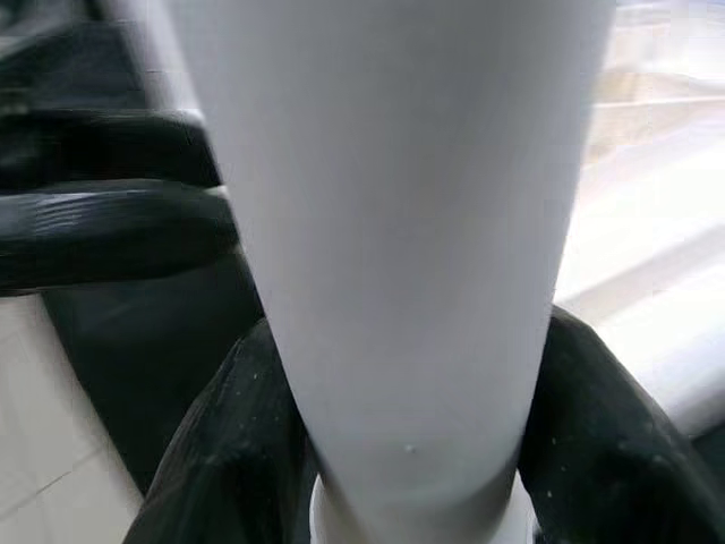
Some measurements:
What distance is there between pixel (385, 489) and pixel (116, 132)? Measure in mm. 135
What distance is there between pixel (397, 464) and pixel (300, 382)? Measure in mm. 16
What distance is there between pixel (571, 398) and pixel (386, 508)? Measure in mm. 30
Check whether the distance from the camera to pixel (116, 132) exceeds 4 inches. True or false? true
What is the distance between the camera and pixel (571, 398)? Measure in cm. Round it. 6
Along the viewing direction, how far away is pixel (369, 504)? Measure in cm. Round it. 7
